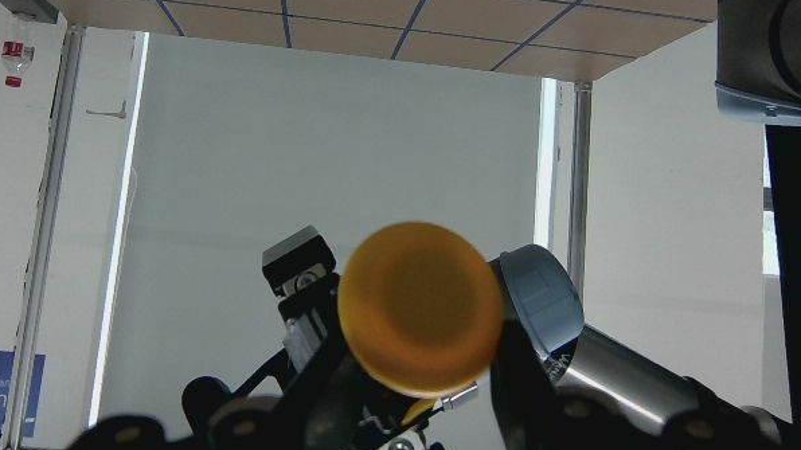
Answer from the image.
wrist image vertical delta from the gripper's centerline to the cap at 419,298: 0.8 in up
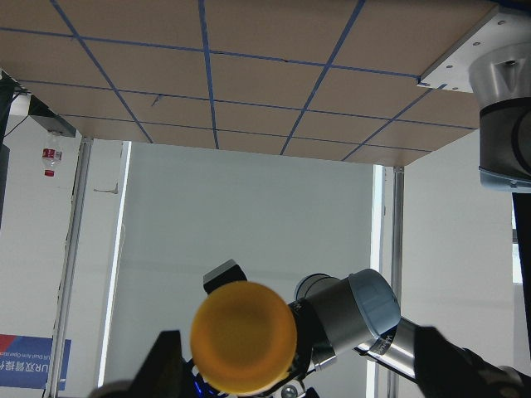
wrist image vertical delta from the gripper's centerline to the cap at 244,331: 0.5 in up
